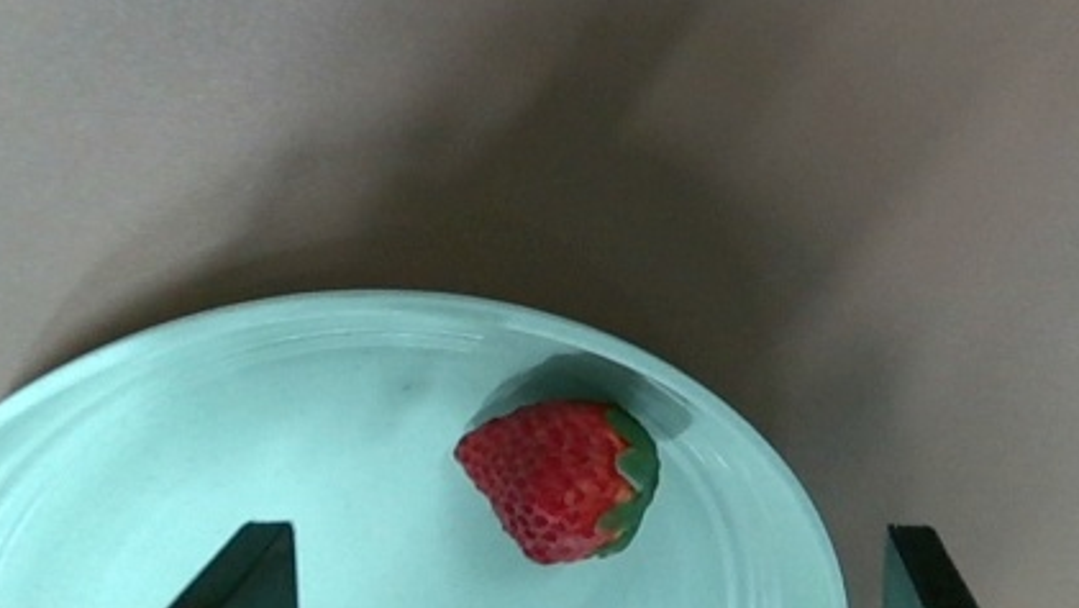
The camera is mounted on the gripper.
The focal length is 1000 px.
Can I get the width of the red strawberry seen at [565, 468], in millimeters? Width-wise, the red strawberry seen at [565, 468] comes in at 31 mm.
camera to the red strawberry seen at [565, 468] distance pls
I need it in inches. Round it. From the viewpoint of this photo, the red strawberry seen at [565, 468] is 7 in away.
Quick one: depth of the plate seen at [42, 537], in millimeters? The plate seen at [42, 537] is at a depth of 188 mm.
